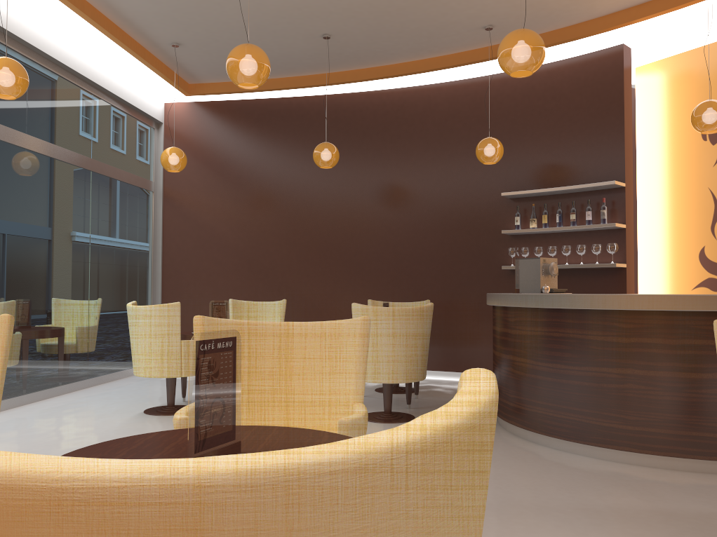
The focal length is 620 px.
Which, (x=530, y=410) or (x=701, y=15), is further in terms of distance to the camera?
(x=701, y=15)

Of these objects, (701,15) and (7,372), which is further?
(701,15)

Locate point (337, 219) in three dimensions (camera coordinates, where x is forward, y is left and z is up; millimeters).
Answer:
(8407, 280, 668)

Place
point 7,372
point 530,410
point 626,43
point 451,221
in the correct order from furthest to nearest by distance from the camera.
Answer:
point 451,221 → point 626,43 → point 7,372 → point 530,410

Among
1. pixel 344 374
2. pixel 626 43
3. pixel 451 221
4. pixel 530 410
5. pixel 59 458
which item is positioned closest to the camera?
pixel 59 458

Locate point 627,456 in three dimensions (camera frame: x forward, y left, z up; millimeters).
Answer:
(4029, -1742, -1215)

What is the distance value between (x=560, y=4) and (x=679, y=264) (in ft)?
10.2

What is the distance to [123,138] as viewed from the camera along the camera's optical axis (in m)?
7.94

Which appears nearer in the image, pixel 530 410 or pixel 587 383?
pixel 587 383

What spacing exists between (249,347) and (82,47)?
5.69 metres

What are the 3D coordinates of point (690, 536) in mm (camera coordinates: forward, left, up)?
(2840, -1516, -1225)

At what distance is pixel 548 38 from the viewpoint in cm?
690

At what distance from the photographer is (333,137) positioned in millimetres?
8456

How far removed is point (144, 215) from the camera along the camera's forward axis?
849 cm

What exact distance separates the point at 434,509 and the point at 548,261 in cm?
568

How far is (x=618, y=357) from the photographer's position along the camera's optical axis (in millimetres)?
4048

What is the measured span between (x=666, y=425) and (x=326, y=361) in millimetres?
2488

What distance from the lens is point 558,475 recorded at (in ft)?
12.4

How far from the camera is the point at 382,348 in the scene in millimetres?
5153

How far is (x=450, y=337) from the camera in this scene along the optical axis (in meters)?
7.84

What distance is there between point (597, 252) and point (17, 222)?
19.3ft

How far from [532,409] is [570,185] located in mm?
3422

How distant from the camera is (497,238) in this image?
7.61m
